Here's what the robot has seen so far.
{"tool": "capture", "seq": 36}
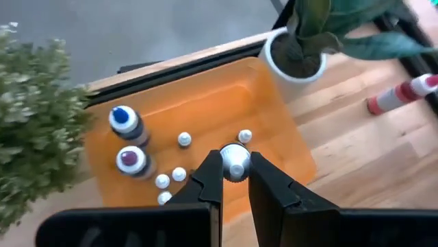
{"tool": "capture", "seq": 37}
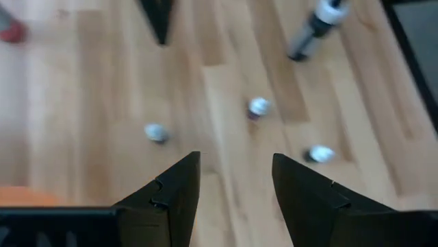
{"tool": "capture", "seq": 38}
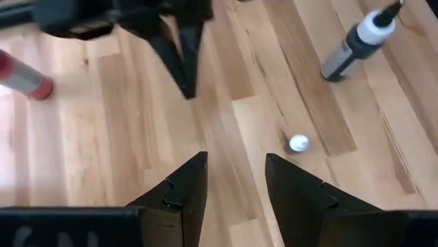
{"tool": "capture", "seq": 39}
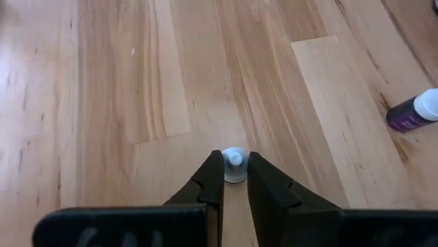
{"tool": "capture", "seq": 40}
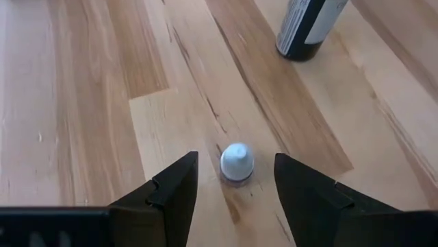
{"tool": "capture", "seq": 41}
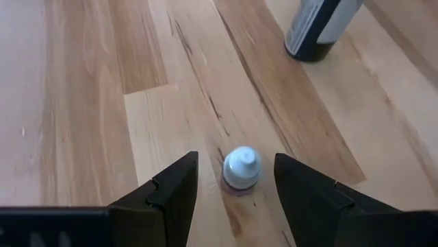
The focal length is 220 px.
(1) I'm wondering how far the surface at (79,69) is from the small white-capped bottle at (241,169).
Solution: 139 mm.
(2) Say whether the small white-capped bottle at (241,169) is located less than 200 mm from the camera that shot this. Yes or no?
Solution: Yes.
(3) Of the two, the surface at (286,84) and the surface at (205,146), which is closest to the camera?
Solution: The surface at (205,146).
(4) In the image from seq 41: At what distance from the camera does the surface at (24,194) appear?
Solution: 119 mm.
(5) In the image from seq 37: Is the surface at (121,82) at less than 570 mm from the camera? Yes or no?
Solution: Yes.
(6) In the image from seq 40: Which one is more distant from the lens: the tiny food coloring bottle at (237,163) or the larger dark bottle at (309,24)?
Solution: The larger dark bottle.
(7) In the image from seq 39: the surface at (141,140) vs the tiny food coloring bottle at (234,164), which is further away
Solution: The surface at (141,140).
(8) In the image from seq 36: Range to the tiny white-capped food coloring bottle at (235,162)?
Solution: 100 mm.
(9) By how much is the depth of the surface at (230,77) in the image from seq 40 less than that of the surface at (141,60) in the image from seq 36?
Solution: 1083 mm.
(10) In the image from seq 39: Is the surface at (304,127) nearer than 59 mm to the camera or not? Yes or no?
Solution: No.
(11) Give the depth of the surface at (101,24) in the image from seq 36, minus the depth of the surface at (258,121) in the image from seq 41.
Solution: 1143 mm.
